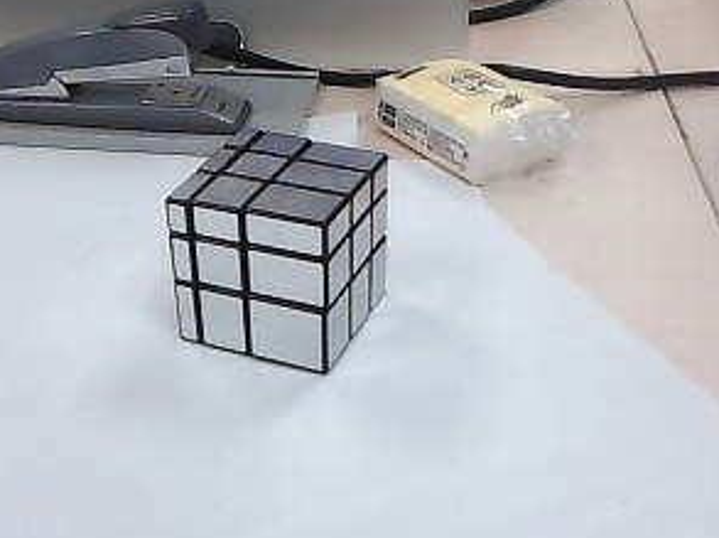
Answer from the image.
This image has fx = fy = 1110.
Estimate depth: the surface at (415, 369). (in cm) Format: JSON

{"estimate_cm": 38.0}

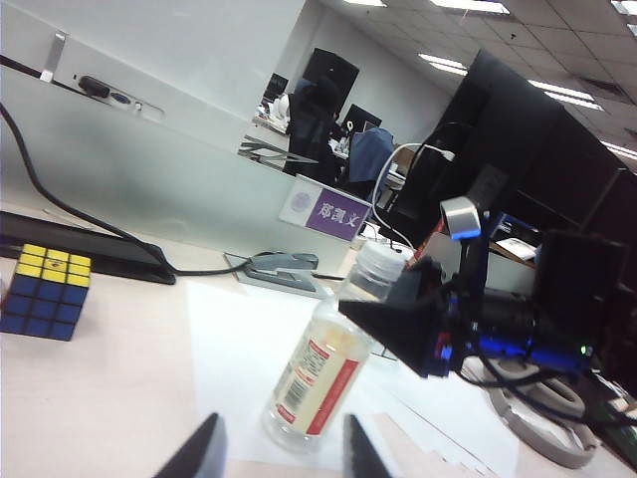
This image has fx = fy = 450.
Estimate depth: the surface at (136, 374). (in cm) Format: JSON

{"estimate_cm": 41.1}

